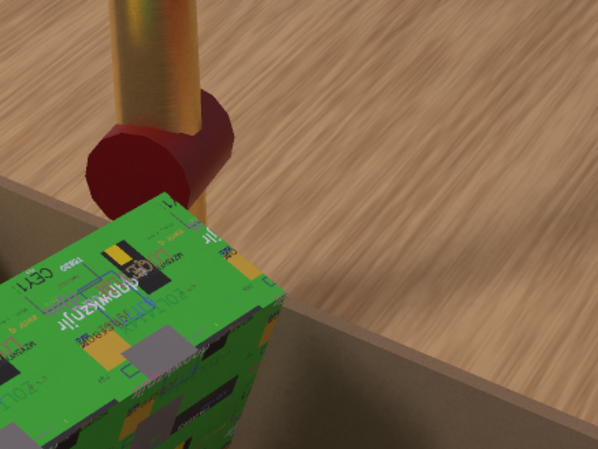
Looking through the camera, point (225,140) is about 102 cm away.
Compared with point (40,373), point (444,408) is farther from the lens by 11 cm.
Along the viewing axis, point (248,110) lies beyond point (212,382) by 62 cm.
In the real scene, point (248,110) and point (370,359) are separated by 57 cm, point to point.
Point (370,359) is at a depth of 80 cm.
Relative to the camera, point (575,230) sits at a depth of 120 cm.
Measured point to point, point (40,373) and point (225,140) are 36 cm apart.
